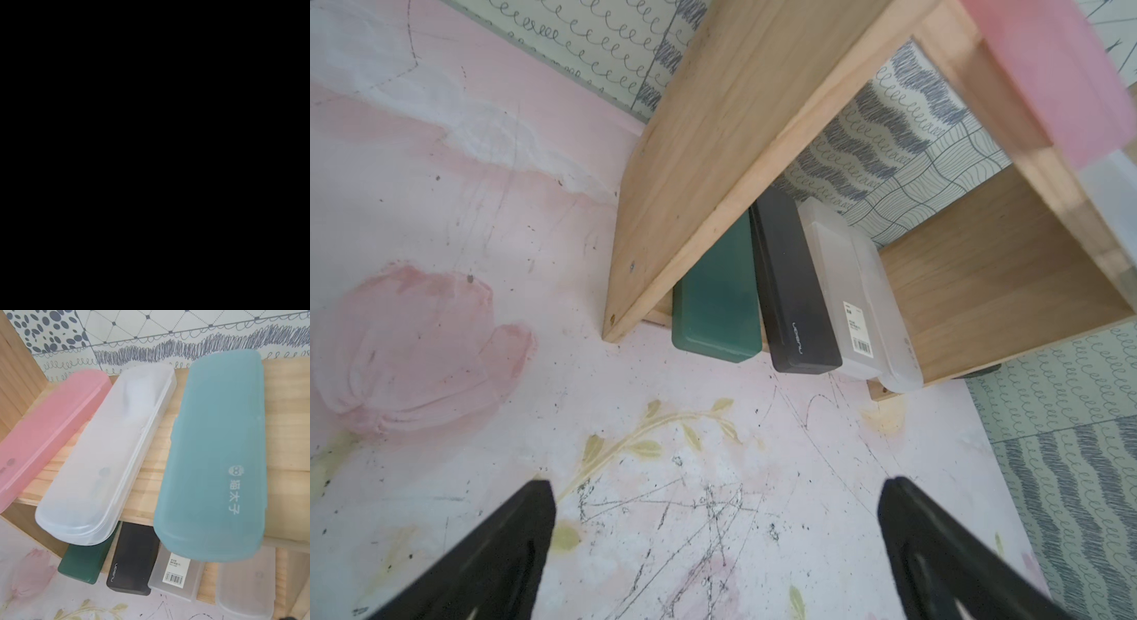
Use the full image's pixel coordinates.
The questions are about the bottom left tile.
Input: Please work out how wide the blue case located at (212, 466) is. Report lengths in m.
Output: 0.074 meters, roughly.
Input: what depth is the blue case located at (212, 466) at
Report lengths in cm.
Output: Around 18.4 centimeters.
